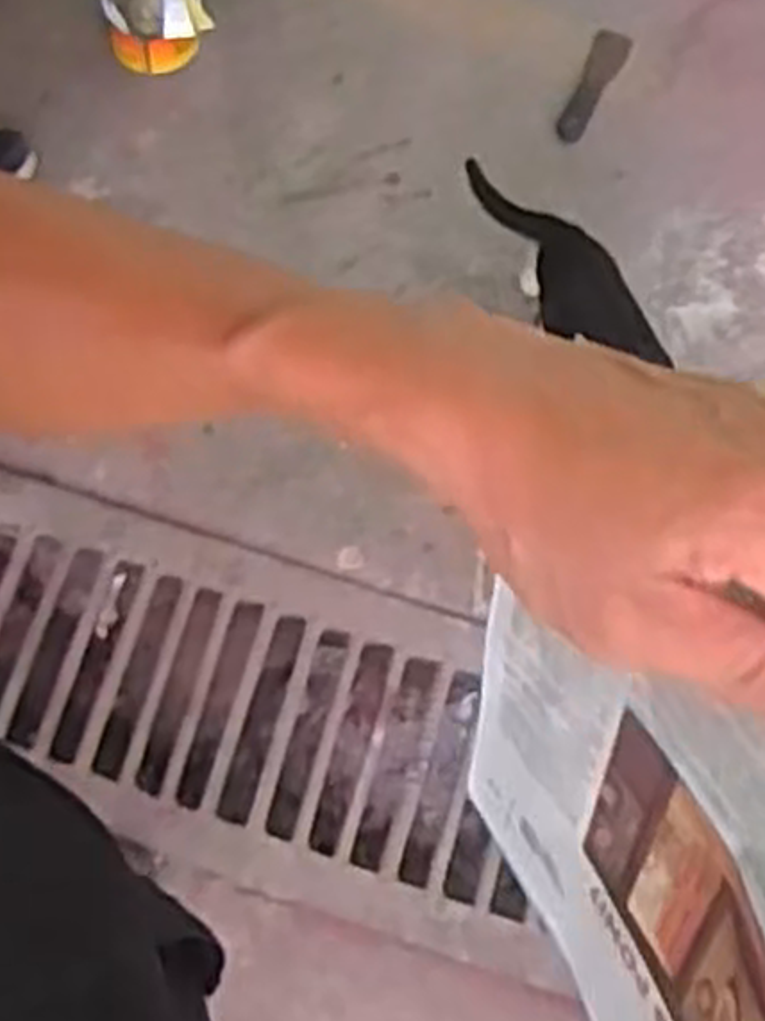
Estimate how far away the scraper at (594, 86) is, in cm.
173.2
